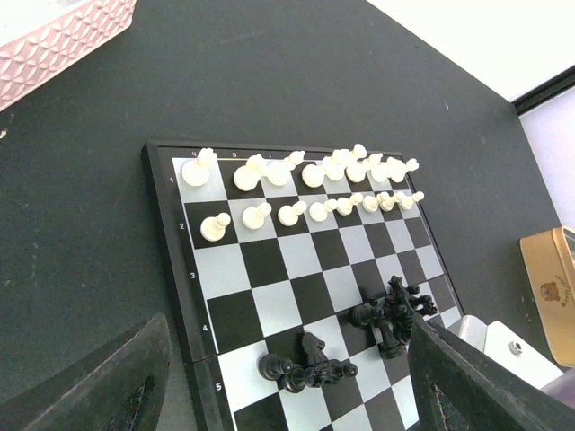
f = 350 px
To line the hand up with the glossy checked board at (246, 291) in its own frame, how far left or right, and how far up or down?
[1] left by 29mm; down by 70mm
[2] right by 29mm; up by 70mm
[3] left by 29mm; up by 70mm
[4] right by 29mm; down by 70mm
1
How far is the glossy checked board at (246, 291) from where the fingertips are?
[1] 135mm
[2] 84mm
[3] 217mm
1
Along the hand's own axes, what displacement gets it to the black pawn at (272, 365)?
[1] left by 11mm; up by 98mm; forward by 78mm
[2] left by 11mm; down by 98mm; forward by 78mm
2
